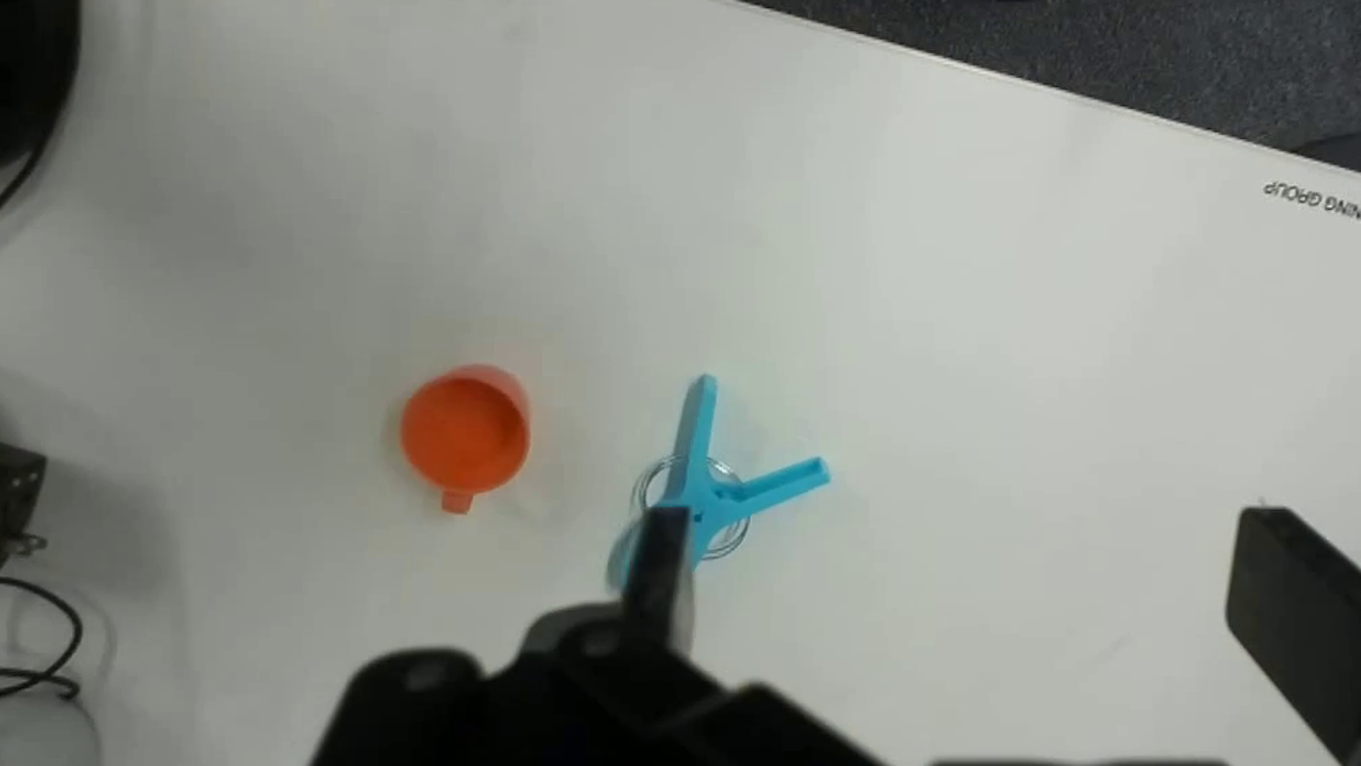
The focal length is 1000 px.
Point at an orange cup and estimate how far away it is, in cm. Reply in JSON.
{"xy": [469, 435], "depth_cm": 46.0}
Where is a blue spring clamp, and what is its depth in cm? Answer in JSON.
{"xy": [711, 502], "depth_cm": 49.7}
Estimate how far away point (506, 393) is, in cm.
45.1
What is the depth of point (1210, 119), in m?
1.204
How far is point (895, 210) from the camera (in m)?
0.472
